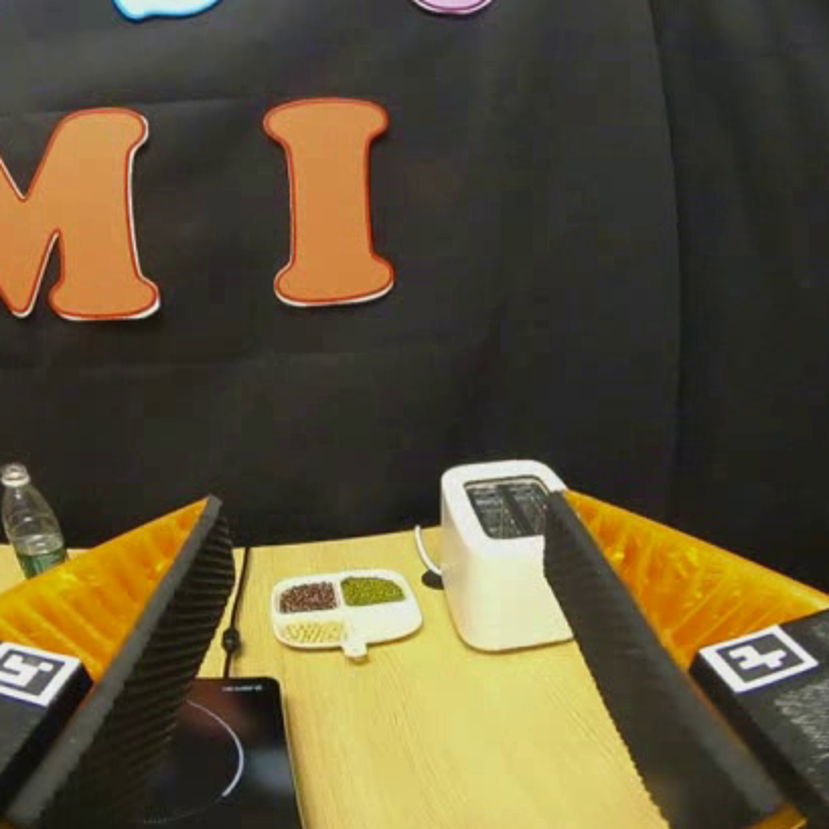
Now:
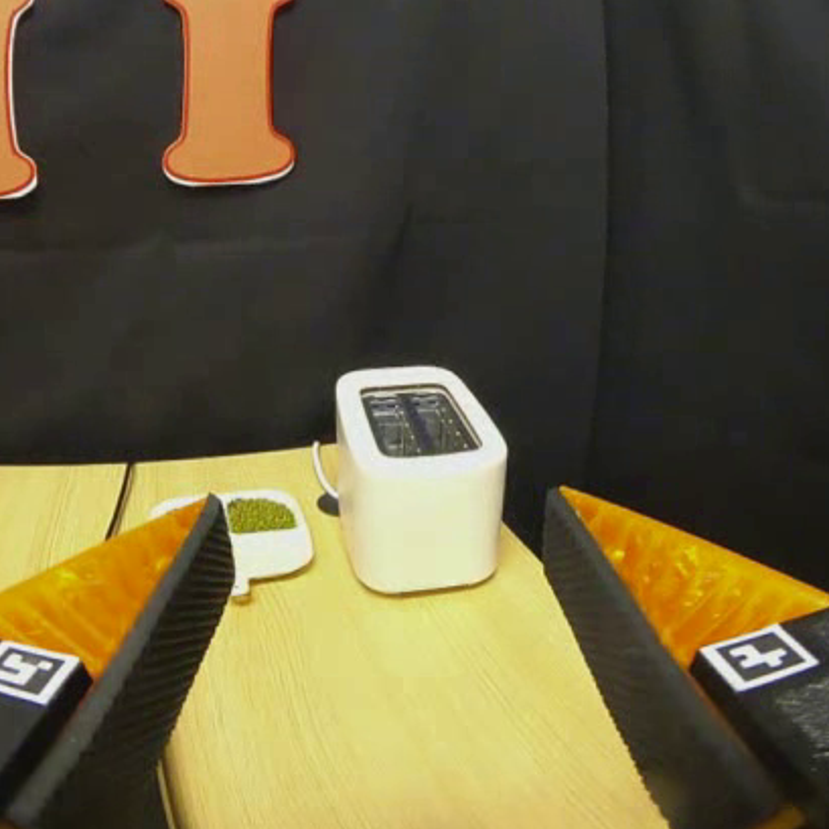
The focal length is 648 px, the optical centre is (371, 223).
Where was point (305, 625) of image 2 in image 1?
[416, 679]
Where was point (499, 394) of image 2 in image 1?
[585, 479]
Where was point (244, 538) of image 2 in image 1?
[359, 608]
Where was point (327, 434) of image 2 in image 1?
[430, 519]
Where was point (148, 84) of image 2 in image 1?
[258, 214]
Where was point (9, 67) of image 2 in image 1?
[128, 200]
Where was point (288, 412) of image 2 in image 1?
[395, 500]
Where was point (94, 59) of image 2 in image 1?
[206, 191]
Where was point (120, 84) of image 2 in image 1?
[233, 211]
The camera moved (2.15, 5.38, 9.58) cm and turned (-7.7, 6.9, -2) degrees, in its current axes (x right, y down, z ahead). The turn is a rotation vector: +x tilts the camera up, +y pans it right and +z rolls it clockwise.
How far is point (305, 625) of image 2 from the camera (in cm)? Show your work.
In image 1: (416, 679)
Lens distortion: too large to triangulate
Depth by eye ≈ 43.6 cm
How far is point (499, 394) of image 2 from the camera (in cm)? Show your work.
In image 1: (585, 479)
Lens distortion: too large to triangulate
Depth by eye ≈ 97.9 cm
